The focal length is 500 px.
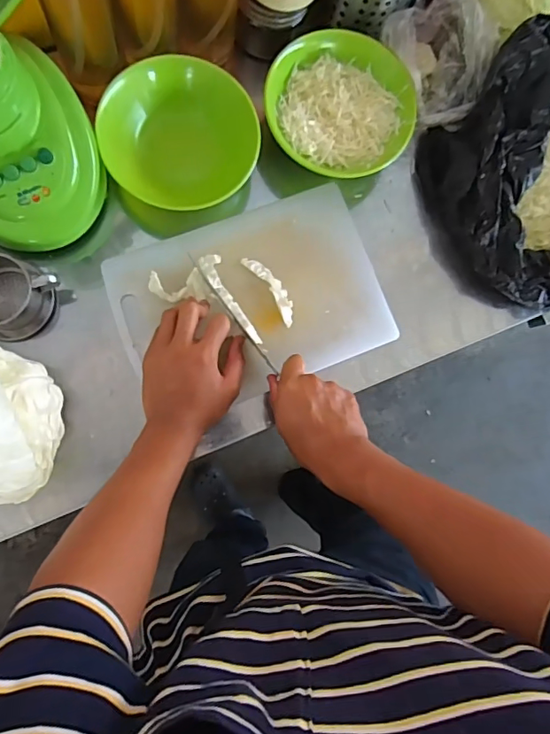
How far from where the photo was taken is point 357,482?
17.72 inches

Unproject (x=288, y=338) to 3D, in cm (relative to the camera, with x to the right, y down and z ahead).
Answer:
(1.5, -3.4, 58.4)

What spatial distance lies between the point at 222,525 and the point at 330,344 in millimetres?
818

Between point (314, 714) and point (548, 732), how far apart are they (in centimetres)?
10.8

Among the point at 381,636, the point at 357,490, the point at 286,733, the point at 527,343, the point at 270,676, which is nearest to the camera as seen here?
the point at 286,733

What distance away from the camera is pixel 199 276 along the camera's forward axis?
1.863ft

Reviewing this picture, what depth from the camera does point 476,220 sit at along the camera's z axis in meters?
0.575

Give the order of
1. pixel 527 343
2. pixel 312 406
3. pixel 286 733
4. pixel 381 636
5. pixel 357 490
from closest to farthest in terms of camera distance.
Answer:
1. pixel 286 733
2. pixel 381 636
3. pixel 357 490
4. pixel 312 406
5. pixel 527 343

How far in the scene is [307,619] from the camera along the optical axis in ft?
1.181

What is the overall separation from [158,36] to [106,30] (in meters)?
0.060

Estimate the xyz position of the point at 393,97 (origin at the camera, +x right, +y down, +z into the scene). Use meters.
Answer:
(0.139, -0.315, 0.581)

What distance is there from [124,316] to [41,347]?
10.1 cm

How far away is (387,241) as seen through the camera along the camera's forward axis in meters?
0.612

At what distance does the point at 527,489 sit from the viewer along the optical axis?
1425mm

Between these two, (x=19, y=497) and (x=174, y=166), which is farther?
(x=174, y=166)

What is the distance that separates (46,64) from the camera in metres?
0.481

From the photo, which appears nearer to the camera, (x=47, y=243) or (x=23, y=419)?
(x=23, y=419)

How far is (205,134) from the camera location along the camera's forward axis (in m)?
0.556

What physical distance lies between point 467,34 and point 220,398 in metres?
0.488

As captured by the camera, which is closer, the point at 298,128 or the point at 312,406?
the point at 312,406

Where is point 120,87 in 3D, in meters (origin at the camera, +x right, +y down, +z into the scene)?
(-0.163, -0.295, 0.518)

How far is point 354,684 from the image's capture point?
11.17 inches

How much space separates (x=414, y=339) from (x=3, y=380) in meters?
0.493
